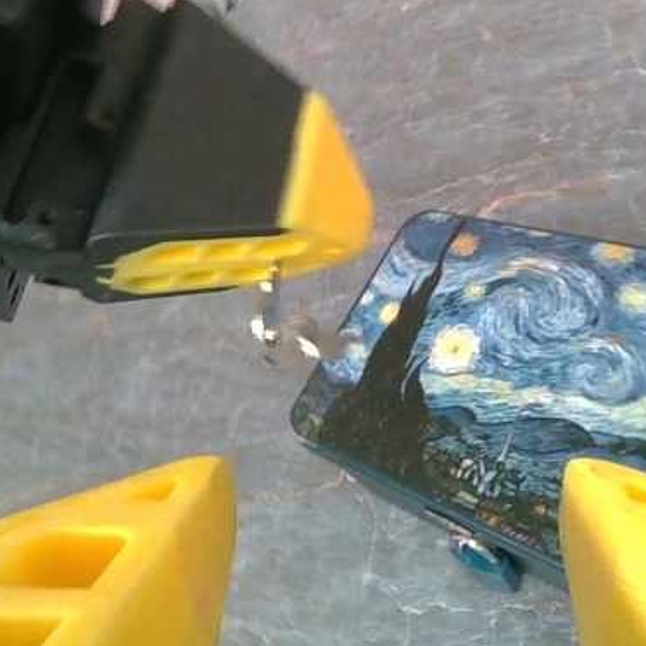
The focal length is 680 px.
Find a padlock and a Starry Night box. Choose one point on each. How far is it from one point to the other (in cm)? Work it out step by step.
Padlock: pixel (486, 565), depth ≈ 27.1 cm
Starry Night box: pixel (581, 346), depth ≈ 26.1 cm
Difference across the image ≈ 9.7 cm
Depth difference = 27.1 − 26.1 = 1.0 cm
Distance = √(difference across the image² + depth difference²) = √(9.7² + 1.0²) = 9.8 cm
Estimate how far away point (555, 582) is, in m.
0.27
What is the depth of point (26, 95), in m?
0.12
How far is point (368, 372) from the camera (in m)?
0.29
